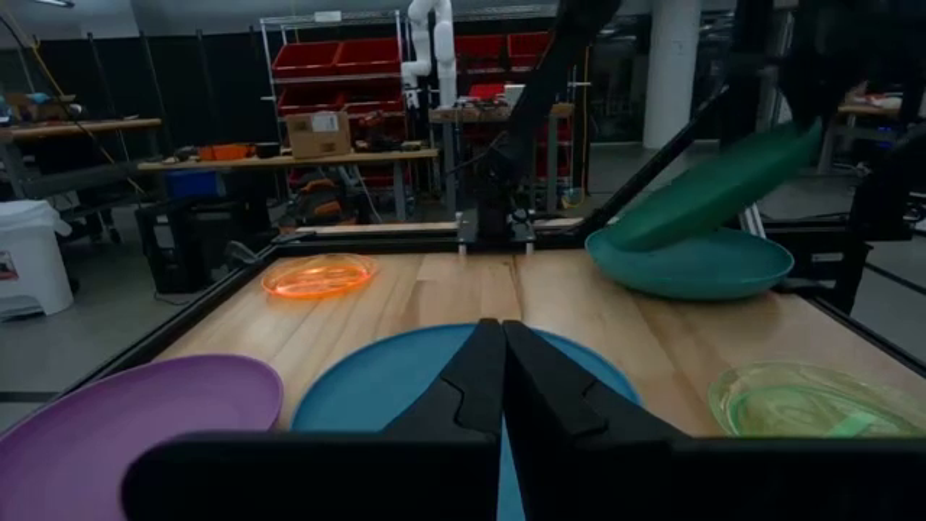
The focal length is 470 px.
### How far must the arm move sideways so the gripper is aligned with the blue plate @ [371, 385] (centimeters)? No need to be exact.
9 left

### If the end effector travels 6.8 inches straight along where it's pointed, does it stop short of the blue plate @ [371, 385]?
yes

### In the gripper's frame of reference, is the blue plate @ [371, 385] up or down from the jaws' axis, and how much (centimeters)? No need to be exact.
18 down

